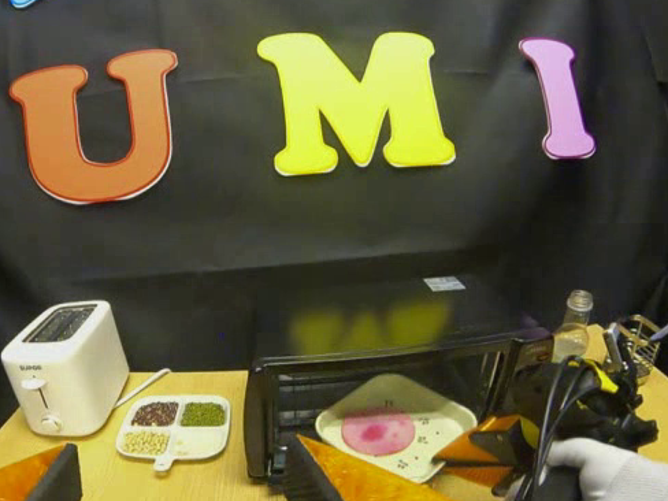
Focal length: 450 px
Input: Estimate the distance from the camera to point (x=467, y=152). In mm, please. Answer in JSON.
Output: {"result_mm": 792}
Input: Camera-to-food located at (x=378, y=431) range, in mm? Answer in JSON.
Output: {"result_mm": 456}
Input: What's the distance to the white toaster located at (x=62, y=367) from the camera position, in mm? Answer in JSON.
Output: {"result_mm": 428}
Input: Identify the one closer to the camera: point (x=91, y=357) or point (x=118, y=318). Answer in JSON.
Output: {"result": "point (x=91, y=357)"}
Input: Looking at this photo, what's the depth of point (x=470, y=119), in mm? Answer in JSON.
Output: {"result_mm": 794}
